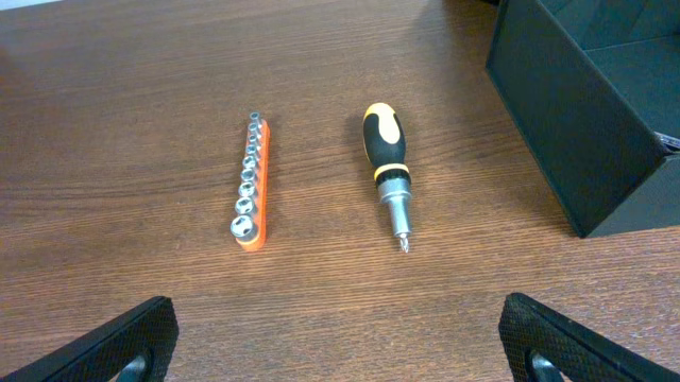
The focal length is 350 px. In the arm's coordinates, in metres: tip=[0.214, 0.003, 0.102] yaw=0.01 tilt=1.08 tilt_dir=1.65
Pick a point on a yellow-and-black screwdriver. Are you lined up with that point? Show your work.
Yellow-and-black screwdriver: pixel (384, 133)
Going straight down, the gripper lands at: (364, 374)
Gap right in the image ≈ 0.020 m
Gap up in the image ≈ 0.150 m
Image right, in the arm's axes = (cos(yaw), sin(yaw)) = (cos(0.01), sin(0.01)) = (1.000, 0.010)
Image up, in the arm's axes = (-sin(yaw), cos(yaw)) = (-0.010, 1.000)
Move = gap right · image right + gap up · image up = 0.020 · (1.000, 0.010) + 0.150 · (-0.010, 1.000) = (0.018, 0.150) m
New position = tip + move = (0.214, 0.003) + (0.018, 0.150) = (0.232, 0.153) m
Length of the move = √(0.018² + 0.150²) = 0.151 m
Lined up (within 0.02 m)? 0.151 ≥ 0.02, so no
